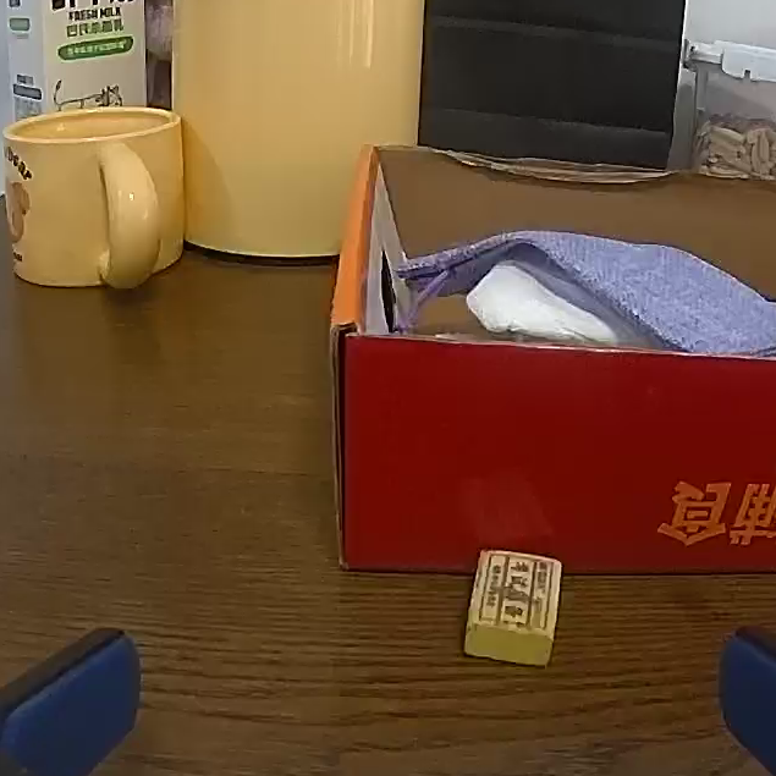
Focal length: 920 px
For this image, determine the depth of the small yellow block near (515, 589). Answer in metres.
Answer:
0.226 m
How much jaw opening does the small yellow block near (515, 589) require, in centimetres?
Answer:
2.1 cm
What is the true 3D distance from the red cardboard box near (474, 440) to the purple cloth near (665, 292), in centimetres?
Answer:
10.3 cm
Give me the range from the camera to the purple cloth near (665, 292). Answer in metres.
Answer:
0.290 m
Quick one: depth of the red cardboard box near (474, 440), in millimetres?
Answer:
225 mm
